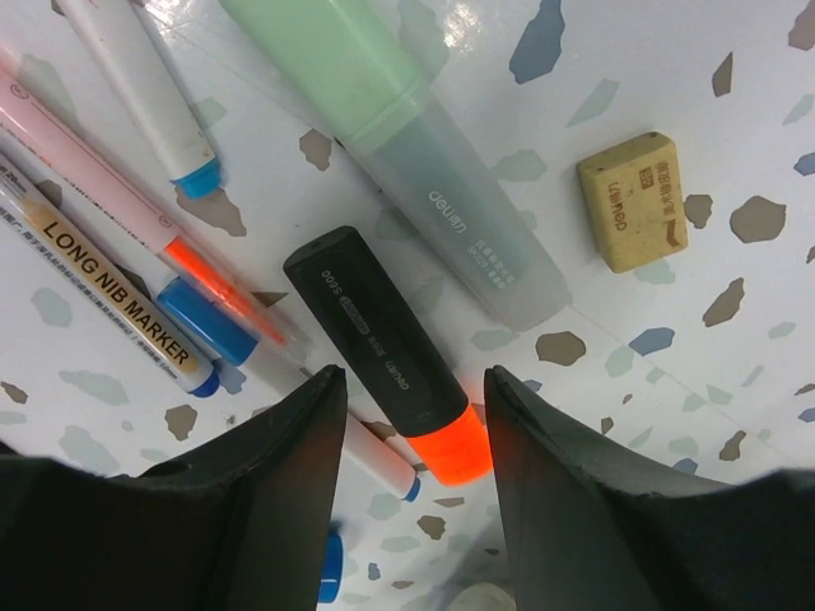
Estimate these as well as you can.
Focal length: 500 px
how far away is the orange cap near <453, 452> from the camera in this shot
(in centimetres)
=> approx. 17.6 cm
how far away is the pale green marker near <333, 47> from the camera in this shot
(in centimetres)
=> approx. 10.2 cm
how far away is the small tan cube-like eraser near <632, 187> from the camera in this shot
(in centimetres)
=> approx. 12.8 cm
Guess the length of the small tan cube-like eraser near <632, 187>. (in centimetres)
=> approx. 3.3 cm
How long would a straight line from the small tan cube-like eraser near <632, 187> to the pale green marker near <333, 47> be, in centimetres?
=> approx. 8.0 cm
